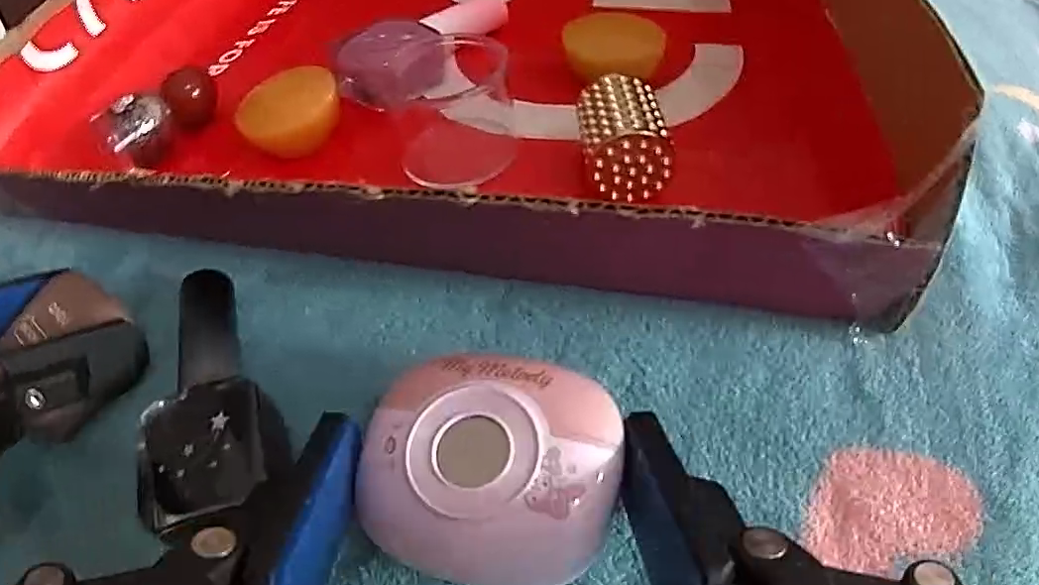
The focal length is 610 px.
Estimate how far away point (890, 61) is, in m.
0.124
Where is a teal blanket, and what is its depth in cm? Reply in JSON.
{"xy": [981, 459], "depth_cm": 10.3}
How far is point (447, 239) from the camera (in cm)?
14.0
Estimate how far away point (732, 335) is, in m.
0.139
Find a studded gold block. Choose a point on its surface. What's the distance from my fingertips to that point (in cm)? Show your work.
Where the fingertips would meet: at (490, 440), depth ≈ 12.9 cm
Studded gold block: at (630, 151), depth ≈ 15.5 cm
Forward = object depth - fingertip depth = 15.5 - 12.9 = 2.6 cm
Right of the fingertips ≈ 3.7 cm
Down from the fingertips ≈ -6.9 cm
Straight-line distance = √(forward² + right² + down²) = √(2.6² + 3.7² + (-6.9)²) = 8.2 cm
